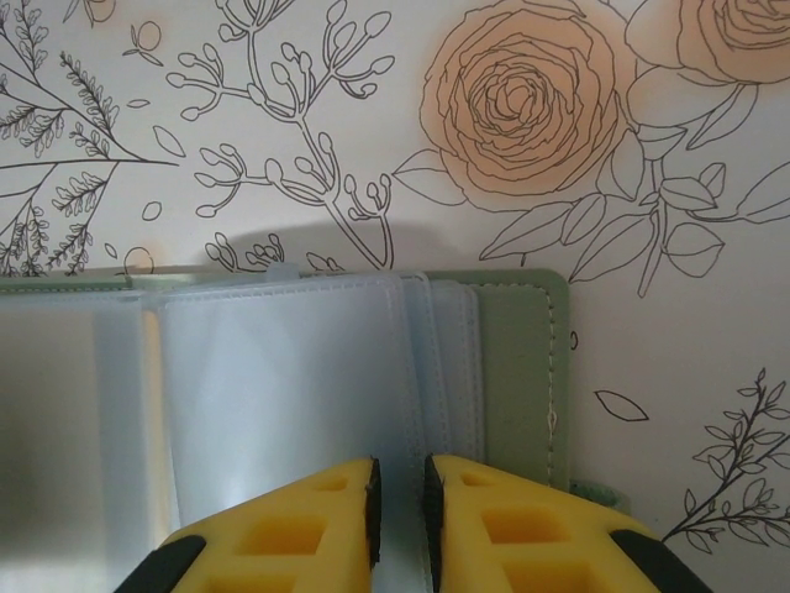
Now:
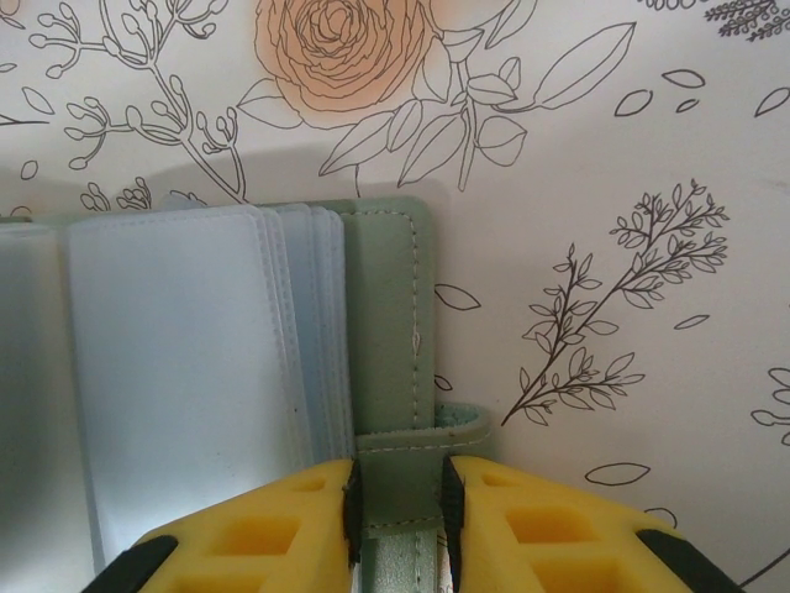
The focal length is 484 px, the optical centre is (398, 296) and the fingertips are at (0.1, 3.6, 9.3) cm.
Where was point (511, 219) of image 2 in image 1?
[695, 333]
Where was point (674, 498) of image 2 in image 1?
out of view
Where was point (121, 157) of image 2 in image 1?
[255, 210]
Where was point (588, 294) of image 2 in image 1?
[775, 424]
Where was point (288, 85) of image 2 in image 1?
[453, 160]
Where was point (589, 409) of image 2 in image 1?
[762, 544]
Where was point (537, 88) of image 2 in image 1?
[742, 199]
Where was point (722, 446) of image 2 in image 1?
out of view
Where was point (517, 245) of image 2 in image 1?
[698, 361]
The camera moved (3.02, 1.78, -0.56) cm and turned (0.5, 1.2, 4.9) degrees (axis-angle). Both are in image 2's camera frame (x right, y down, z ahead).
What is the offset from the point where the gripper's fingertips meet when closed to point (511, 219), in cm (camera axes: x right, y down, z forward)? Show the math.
Same point in image 1: (695, 333)
Lens distortion: small
Corrected for the turn = (695, 333) rotated by (-0.5, -1.2, -4.9) degrees = (684, 312)
Disparity in x = 684 - 511 = 173 px
Pixels from centre = 684 - 398 = 286 px
Depth = (focal length · move right - pixels from centre · move ahead) / disparity = (484 · 3.02 - 286 · (-0.56)) / 173 = (1461.68 - (-160.16)) / 173 = 1621.84 / 173 = 9.4 cm
Right of the camera = (x - centre x) · depth / focal length = (511 - 398) · 9.4 / 484 = 2.2 cm
Down from the camera = (y - centre y) · depth / focal length = (219 - 296) · 9.4 / 484 = -1.5 cm
From the fingertips = (right, down, depth) - fingertips = (2.2, -1.5, 9.4) - (0.1, 3.6, 9.3) = (2.1, -5.1, 0.1) cm
Between the fingers? no
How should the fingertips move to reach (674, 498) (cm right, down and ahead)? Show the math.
Same point in image 1: out of view, so can't triangulate
Depth by eye ≈ 8.8 cm
Right of the camera = (x - centre x) · depth / focal length = (674 - 398) · 8.8 / 484 = 5.0 cm
Down from the camera = (y - centre y) · depth / focal length = (498 - 296) · 8.8 / 484 = 3.7 cm
From the fingertips = (right, down, depth) - fingertips = (5.0, 3.7, 8.8) - (0.1, 3.6, 9.3) = (4.9, 0.1, -0.5) cm
Between the fingers? maybe
